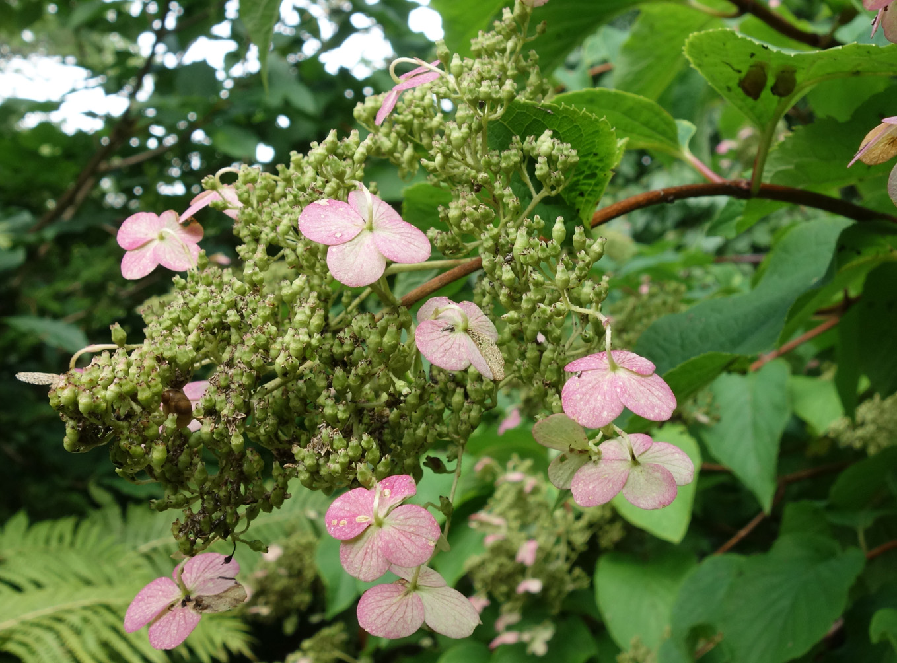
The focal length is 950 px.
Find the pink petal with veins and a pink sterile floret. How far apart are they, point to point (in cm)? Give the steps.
Pink petal with veins: pixel (150, 603), depth: about 19.0 cm
Pink sterile floret: pixel (613, 465), depth: about 17.9 cm
Offset across the image: about 9.5 cm
Depth offset = 19.0 - 17.9 = 1.1 cm
Distance = sqrt(offset across the image^2 + depth offset^2) = sqrt(9.5^2 + 1.1^2) = 9.6 cm
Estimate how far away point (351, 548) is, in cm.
17.0
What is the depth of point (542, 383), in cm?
19.0
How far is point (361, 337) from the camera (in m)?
0.184
